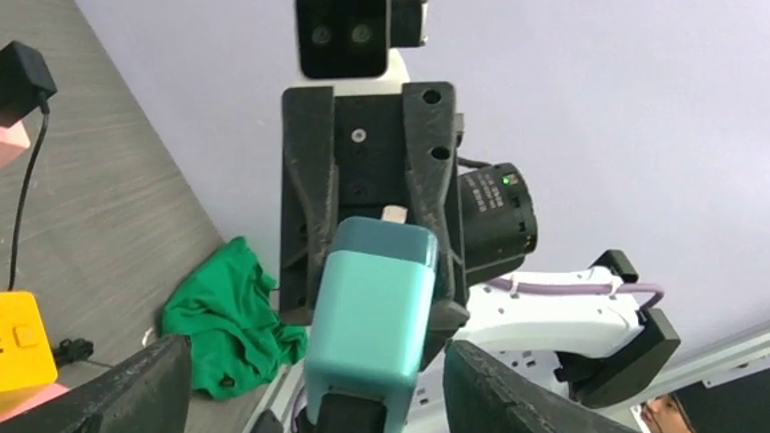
[request] Which horizontal direction in the image must a gripper holding the teal plug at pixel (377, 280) go to deliver it to the black plug adapter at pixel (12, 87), left or right?
a) right
b) left
[reply] b
[request] Cutting a strip off one side of this photo to lose the teal plug but keep the black plug adapter, which side should I cut, left or right?
a) left
b) right
[reply] b
